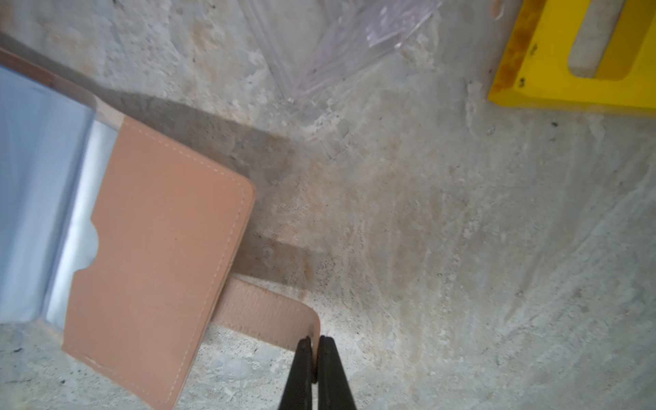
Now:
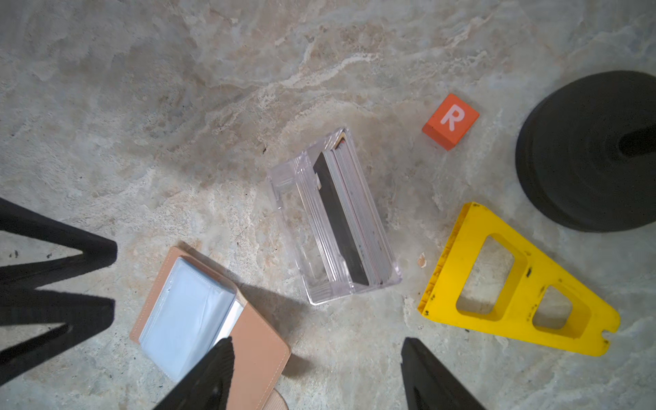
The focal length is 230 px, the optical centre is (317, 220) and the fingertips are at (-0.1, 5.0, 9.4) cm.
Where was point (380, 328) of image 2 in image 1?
[430, 144]
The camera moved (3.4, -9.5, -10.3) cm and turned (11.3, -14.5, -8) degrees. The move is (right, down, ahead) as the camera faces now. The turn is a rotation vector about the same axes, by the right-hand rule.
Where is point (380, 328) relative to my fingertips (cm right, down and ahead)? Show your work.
Match in image 1: (430, 144)
Lens distortion: small
With the camera's turn undone = (430, 144) rotated by (-11.3, 14.5, 8) degrees = (516, 206)
Shift in x = 516 − 380 = 136 px
Pixels from centre = 516 − 317 = 199 px
Depth = (focal length × move right − pixels from centre × move ahead) / shift = (230 × 3.4 − 199 × (-10.3)) / 136 = (782 − (-2049.7)) / 136 = 2831.7 / 136 = 20.8 cm
Right of the camera ≈ 5.8 cm
Down from the camera ≈ 9.1 cm
Offset = (right, down, depth) − fingertips = (5.8, 9.1, 20.8) − (-0.1, 5.0, 9.4) = (5.9, 4.1, 11.4) cm
Between the fingers? no
